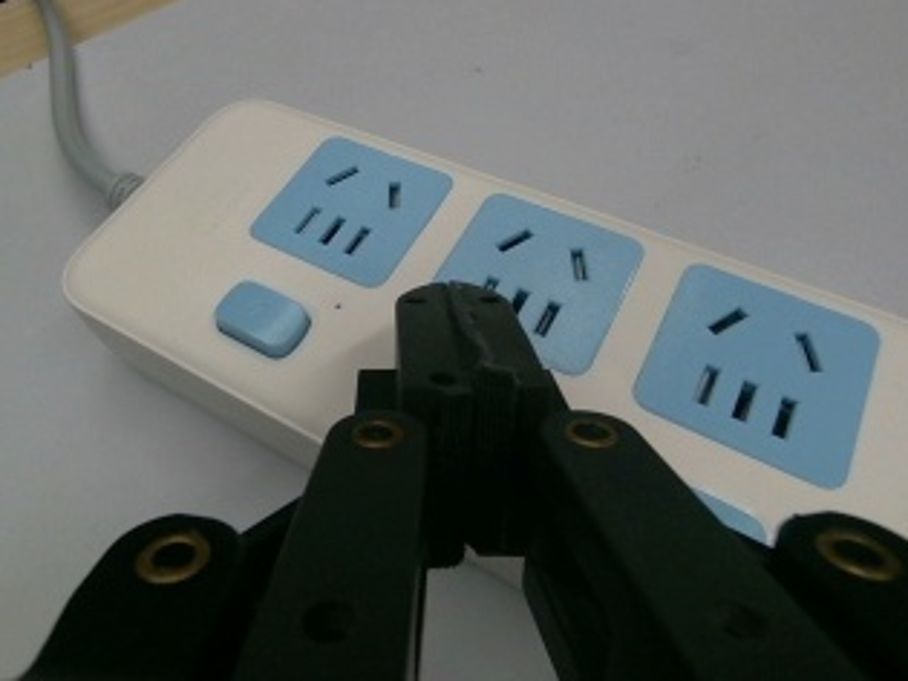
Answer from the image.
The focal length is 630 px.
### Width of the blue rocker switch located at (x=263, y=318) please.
About 1.2 centimetres, judging by the image.

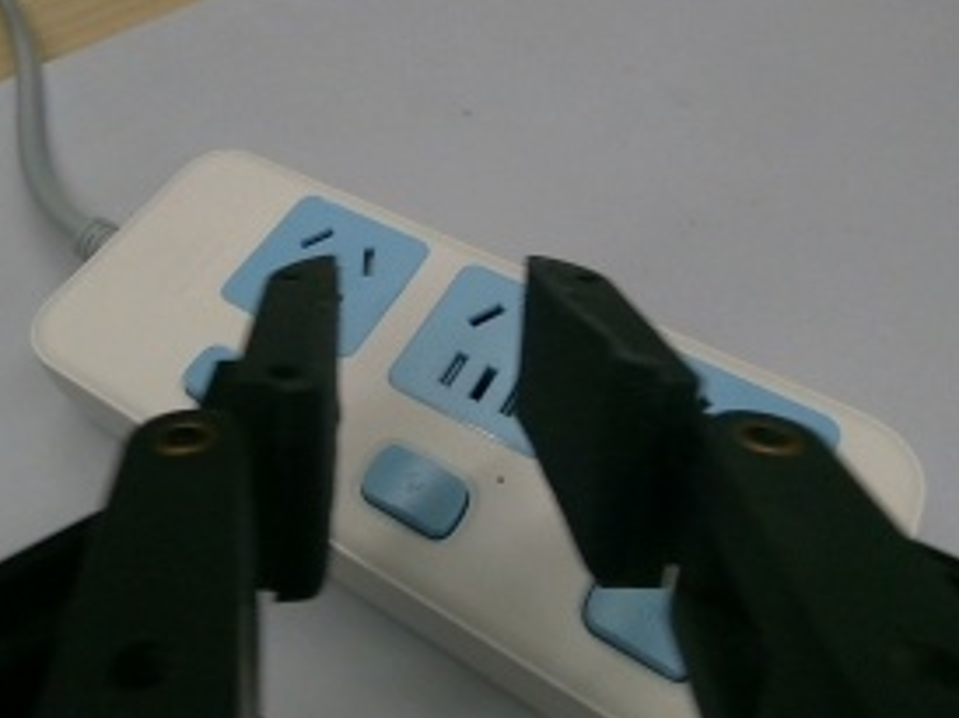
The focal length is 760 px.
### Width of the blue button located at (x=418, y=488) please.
About 1.2 centimetres, judging by the image.

